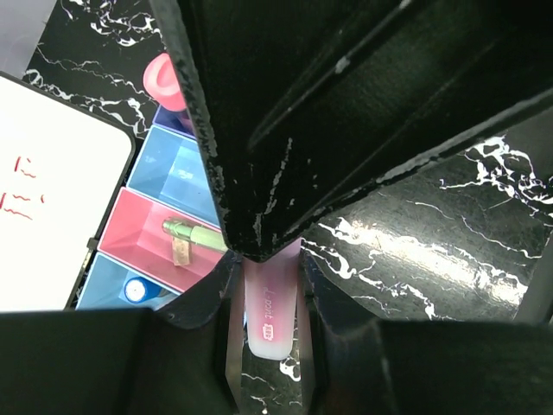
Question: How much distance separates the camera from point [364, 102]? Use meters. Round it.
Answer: 0.06 m.

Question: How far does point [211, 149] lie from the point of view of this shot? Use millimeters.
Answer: 65 mm.

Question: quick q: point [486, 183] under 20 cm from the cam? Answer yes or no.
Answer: No.

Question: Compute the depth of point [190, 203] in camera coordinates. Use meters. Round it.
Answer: 0.42 m.

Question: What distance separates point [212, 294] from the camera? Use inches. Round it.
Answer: 4 in.

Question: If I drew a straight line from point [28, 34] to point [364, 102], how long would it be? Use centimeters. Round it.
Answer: 60 cm.

